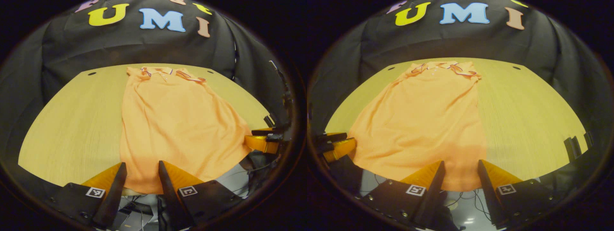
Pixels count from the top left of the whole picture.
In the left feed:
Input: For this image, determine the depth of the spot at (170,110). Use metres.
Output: 0.267 metres
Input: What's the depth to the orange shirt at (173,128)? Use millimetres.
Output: 224 millimetres
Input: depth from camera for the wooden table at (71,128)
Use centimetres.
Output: 19.7 centimetres
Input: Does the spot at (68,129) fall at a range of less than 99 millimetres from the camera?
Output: no
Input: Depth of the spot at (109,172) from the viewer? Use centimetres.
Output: 10.2 centimetres
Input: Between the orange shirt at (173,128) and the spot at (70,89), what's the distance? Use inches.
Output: 19.4 inches
